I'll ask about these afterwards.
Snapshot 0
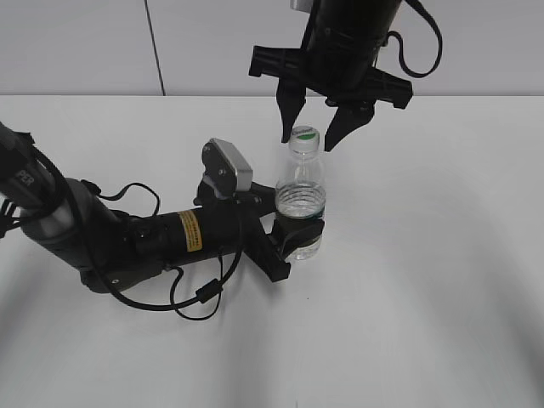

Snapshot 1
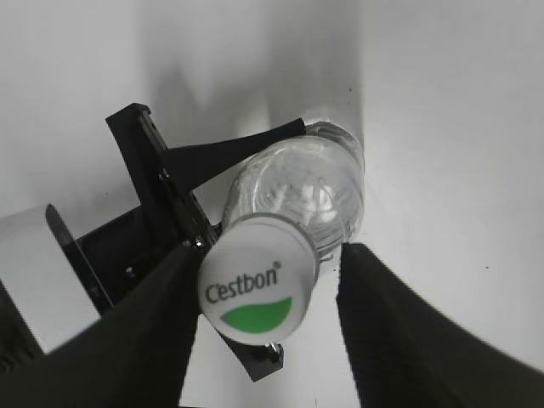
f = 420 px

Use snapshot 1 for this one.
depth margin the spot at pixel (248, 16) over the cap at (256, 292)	14.2 cm
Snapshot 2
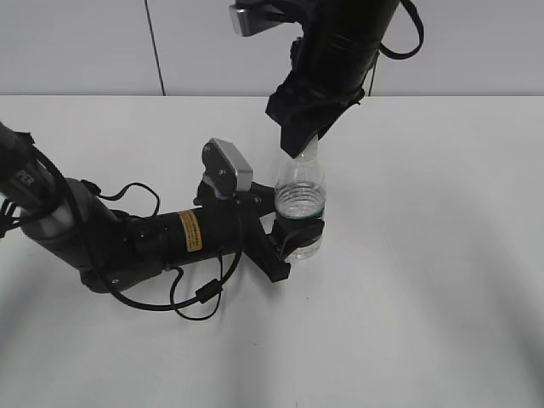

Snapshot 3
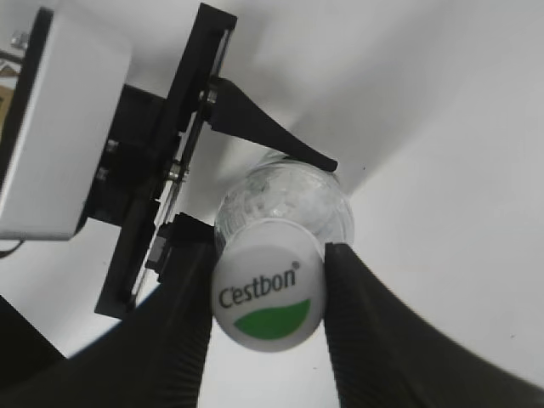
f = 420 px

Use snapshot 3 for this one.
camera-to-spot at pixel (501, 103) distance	26.0 cm
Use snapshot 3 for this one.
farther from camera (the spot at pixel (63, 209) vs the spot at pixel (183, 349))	the spot at pixel (63, 209)
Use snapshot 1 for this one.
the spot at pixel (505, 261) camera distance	27.0 cm
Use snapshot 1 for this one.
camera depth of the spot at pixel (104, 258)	19.6 cm
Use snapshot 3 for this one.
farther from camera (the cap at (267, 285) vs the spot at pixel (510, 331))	the spot at pixel (510, 331)
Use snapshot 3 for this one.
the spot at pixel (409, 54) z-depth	26.0 cm
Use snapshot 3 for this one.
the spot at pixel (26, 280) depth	30.4 cm
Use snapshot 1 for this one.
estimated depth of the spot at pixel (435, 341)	7.2 cm
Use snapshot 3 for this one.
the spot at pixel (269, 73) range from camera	27.0 cm
